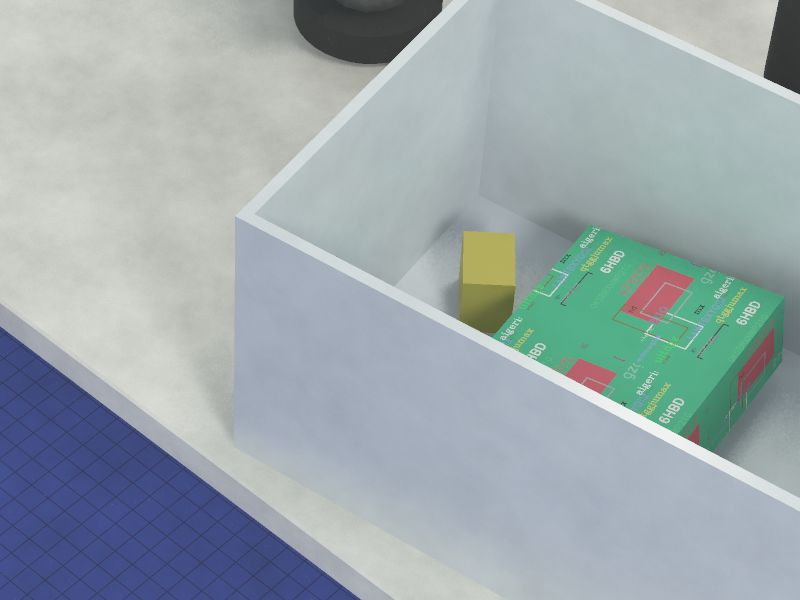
farther from camera (the spot at pixel (364, 74) vs the spot at pixel (275, 252))	The spot at pixel (364, 74).
farther from camera (the spot at pixel (272, 11) vs the spot at pixel (732, 373))	The spot at pixel (272, 11).
farther from camera (the spot at pixel (462, 562) vs the spot at pixel (312, 117))	The spot at pixel (312, 117).
straight-line distance the spot at pixel (462, 562) to the spot at pixel (364, 74)	0.47 m.
depth reading for the block located at (486, 280)	1.80 m.
estimated depth of the spot at pixel (411, 208)	1.82 m.
spatial distance the block located at (486, 280) to the spot at pixel (732, 373)	0.19 m.
